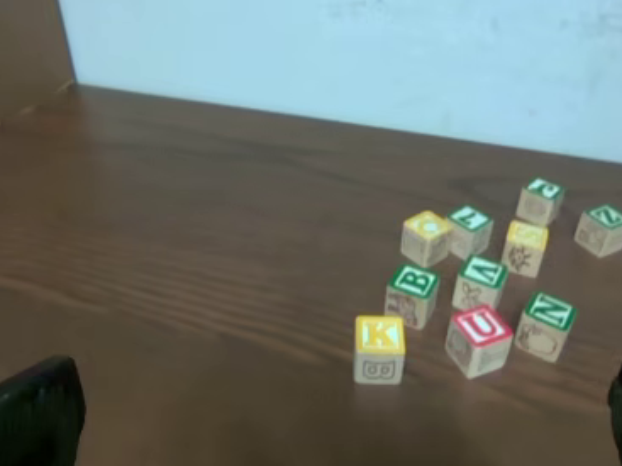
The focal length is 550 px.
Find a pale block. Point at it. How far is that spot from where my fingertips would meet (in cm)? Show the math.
Where the fingertips would meet: at (337, 388), depth ≈ 9.5 cm
Pale block: at (604, 226), depth ≈ 45.1 cm
Forward = object depth - fingertip depth = 45.1 - 9.5 = 35.6 cm
Right of the fingertips ≈ 21.5 cm
Down from the fingertips ≈ -0.7 cm
Straight-line distance = √(forward² + right² + down²) = √(35.6² + 21.5² + (-0.7)²) = 41.6 cm
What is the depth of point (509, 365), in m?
0.364
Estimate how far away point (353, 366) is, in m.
0.351
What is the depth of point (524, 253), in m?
0.429
